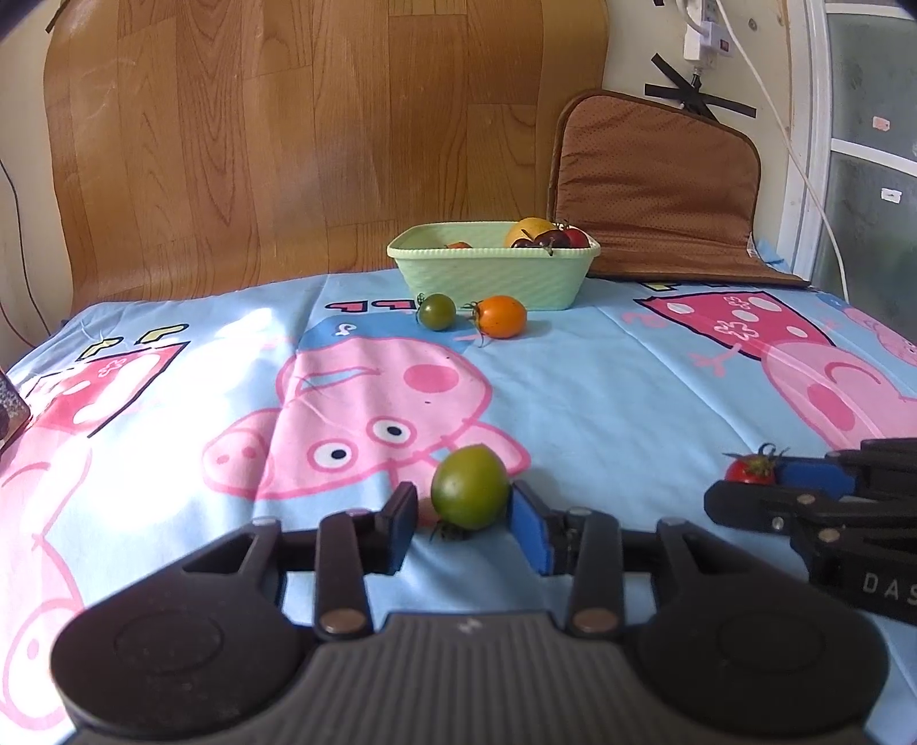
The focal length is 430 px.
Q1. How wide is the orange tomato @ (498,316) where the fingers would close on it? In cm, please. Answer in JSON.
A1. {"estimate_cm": 3.6}

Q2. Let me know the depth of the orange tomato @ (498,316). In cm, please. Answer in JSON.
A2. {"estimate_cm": 28.1}

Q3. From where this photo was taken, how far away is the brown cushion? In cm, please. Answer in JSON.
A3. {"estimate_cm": 49.6}

